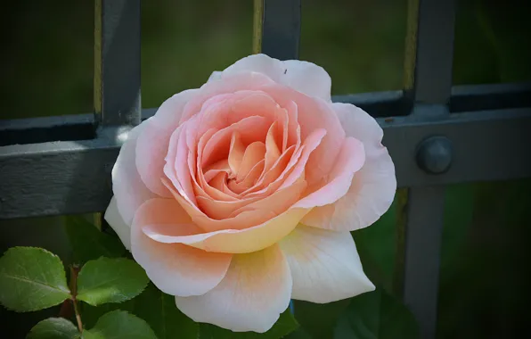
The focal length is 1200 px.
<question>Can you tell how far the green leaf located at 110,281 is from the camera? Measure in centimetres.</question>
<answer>46.3 centimetres, roughly.</answer>
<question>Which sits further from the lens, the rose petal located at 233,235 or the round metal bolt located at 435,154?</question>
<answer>The round metal bolt.</answer>
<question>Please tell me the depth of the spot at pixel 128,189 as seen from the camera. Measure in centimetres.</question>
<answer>Roughly 44.7 centimetres.</answer>
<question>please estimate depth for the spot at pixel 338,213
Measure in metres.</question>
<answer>0.453 metres from the camera.</answer>
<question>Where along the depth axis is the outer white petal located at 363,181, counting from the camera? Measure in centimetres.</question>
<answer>About 45.5 centimetres from the camera.</answer>
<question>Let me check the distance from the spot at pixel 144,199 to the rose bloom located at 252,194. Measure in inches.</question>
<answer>Somewhere around 1.8 inches.</answer>
